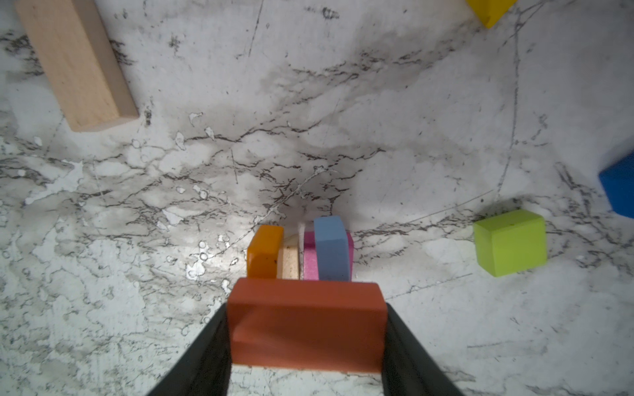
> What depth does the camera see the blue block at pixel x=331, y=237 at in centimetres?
10.2
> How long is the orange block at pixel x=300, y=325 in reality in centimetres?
5.9
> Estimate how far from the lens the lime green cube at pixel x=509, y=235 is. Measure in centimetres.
12.7
